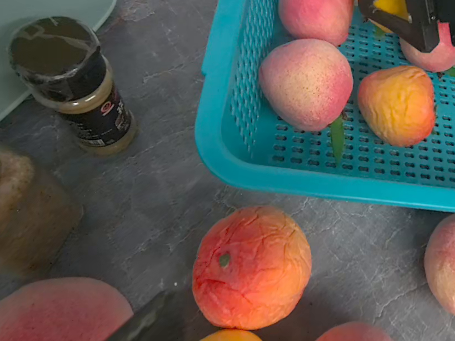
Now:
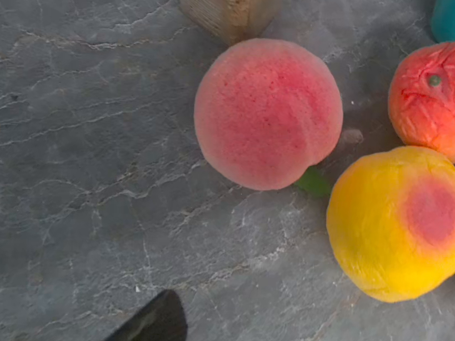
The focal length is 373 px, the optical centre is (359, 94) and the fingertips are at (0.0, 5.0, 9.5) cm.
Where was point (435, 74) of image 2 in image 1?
[224, 253]
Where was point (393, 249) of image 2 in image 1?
out of view
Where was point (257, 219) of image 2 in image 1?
out of view
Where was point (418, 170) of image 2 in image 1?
out of view
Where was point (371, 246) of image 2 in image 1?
out of view
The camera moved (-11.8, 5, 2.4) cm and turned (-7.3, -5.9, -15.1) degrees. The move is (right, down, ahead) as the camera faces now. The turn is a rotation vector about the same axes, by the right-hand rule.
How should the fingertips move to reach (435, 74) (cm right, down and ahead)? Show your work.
Same point in image 1: (224, 253)
Lens distortion: small
With the camera's turn undone = (224, 253) rotated by (7.3, 5.9, 15.1) degrees = (242, 163)
Shift in x = 242 - 435 = -193 px
Pixels from centre = 242 - 359 = -117 px
Depth = (focal length * move right - pixels from centre * move ahead) / shift = (373 * (-11.8) - (-117) * 2.4) / (-193) = (-4401.4 - (-280.8)) / (-193) = -4120.6 / (-193) = 21.4 cm
Right of the camera = (x - centre x) * depth / focal length = (435 - 359) * 21.4 / 373 = 4.4 cm
Down from the camera = (y - centre y) * depth / focal length = (74 - 94) * 21.4 / 373 = -1.1 cm
From the fingertips = (right, down, depth) - fingertips = (4.4, -1.1, 21.4) - (0.0, 5.0, 9.5) = (4.4, -6.1, 11.9) cm
Is that point where the fingertips would close? no
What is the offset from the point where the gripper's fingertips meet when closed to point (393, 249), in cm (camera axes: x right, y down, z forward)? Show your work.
Same point in image 1: out of view, so can't triangulate
Depth by eye ≈ 17.0 cm
Right of the camera ≈ 1.5 cm
Down from the camera ≈ 6.6 cm
From the fingertips = (right, down, depth) - fingertips = (1.5, 6.6, 17.0) - (0.0, 5.0, 9.5) = (1.5, 1.6, 7.5) cm
Is that point where the fingertips would close? no
